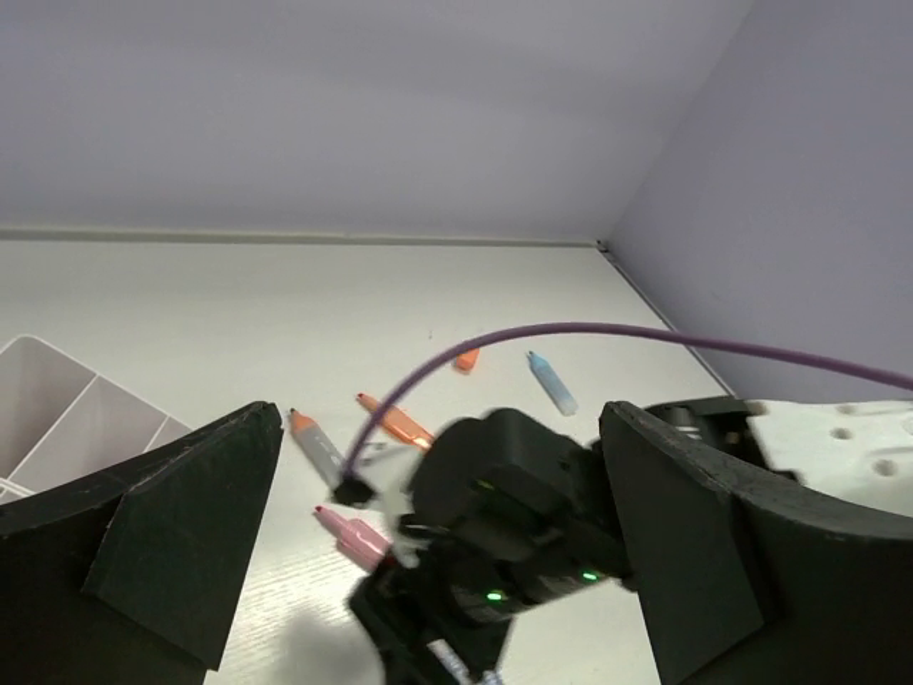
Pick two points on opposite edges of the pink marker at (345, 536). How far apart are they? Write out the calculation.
Actual size ≈ 2.9 cm
Edges: (337, 547), (359, 519)
Apparent size = √((359 - 337)² + (547 - 519)²) = 36 px
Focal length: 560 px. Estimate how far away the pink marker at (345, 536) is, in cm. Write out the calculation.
Distance from the camera = focal length × actual size / apparent size = 560 × 2.9 / 36 = 45.1 cm
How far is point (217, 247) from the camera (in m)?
0.697
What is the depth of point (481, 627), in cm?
33.3
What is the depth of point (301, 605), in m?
0.437
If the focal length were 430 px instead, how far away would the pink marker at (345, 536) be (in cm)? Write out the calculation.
Distance from the camera = focal length × actual size / apparent size = 430 × 2.9 / 36 = 34.6 cm
